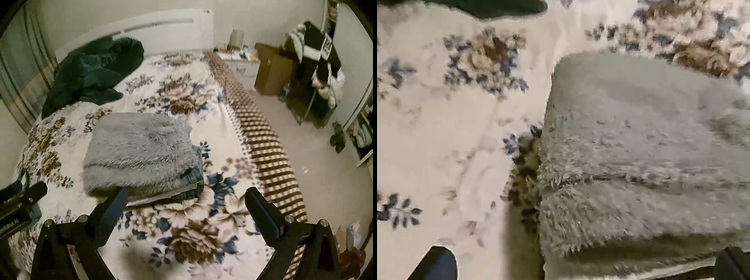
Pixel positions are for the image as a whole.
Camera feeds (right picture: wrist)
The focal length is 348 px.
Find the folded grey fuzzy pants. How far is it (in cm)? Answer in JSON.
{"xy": [654, 157], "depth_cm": 31.5}
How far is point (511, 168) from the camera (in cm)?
53.3
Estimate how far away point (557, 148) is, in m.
0.329
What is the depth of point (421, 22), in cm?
75.5
